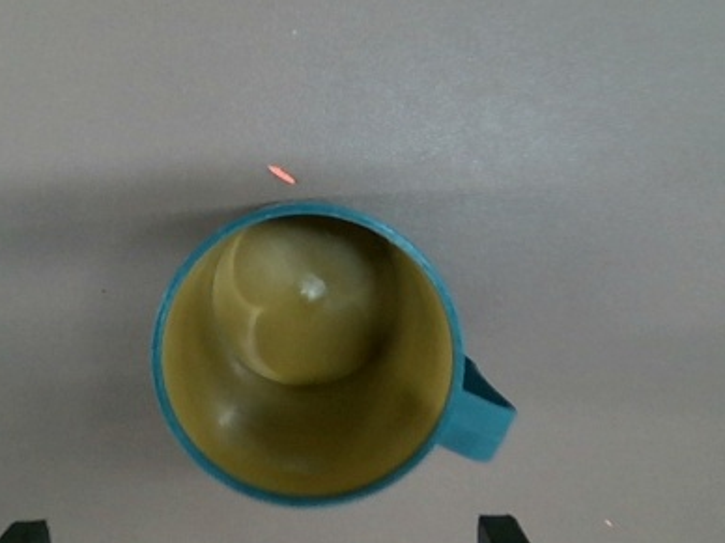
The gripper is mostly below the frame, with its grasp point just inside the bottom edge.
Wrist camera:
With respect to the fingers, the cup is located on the right.
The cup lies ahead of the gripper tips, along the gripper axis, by 126mm.
